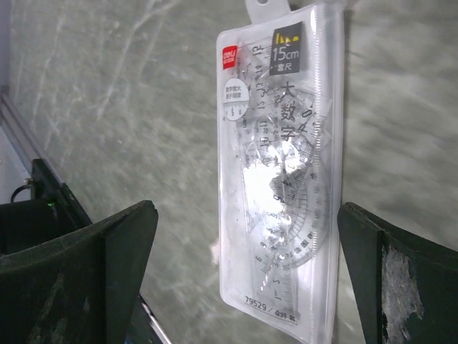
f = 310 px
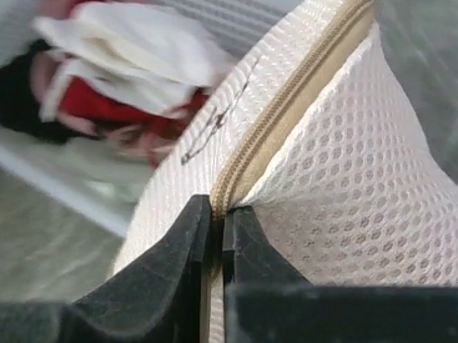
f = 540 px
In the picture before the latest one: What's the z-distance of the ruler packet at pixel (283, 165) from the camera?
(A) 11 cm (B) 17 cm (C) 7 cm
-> (B)
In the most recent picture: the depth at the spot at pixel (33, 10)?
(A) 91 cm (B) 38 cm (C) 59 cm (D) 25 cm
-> (C)
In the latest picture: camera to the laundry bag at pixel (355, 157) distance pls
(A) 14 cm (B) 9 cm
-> (A)
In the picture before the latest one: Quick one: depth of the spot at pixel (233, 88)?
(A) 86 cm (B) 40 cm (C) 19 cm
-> (C)
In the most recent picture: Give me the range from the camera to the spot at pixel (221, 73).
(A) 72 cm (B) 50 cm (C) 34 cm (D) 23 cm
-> (B)
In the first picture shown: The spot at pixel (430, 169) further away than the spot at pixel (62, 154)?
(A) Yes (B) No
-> (B)
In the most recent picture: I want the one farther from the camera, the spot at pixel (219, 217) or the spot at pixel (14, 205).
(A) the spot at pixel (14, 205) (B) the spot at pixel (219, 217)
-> (A)
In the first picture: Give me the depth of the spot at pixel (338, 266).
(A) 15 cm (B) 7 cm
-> (A)
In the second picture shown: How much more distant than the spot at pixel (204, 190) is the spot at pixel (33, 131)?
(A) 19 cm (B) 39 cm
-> (B)
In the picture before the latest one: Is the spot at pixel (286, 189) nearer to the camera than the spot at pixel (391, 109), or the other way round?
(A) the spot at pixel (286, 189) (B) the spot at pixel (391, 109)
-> (B)
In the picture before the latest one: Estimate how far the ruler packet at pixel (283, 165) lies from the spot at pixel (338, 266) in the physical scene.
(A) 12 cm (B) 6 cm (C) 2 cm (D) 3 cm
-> (B)
